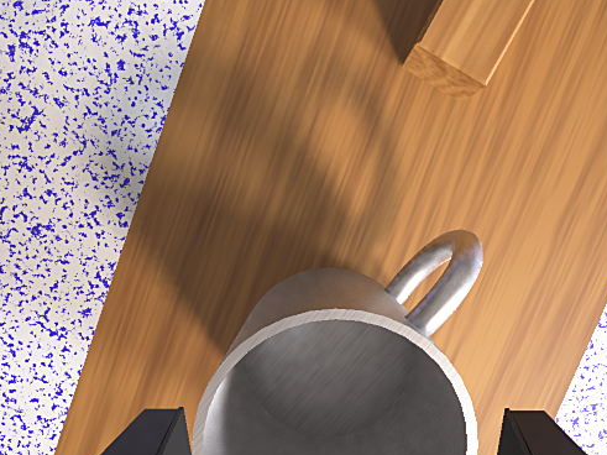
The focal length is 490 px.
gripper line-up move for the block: right: 51 millimeters, up: 91 millimeters
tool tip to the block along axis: 123 millimeters
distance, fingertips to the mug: 129 millimeters
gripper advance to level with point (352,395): 102 millimeters
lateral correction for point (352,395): right: 5 millimeters
